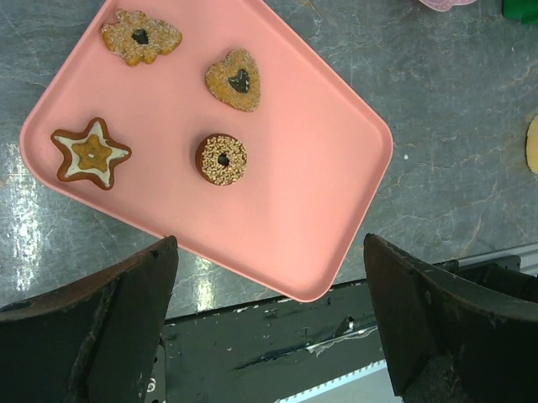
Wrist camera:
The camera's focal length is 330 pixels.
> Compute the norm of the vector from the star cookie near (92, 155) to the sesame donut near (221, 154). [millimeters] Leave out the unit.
98
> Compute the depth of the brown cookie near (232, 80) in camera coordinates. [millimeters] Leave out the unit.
280
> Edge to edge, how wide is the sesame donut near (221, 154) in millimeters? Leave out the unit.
44
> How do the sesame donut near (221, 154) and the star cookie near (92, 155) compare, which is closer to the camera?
star cookie
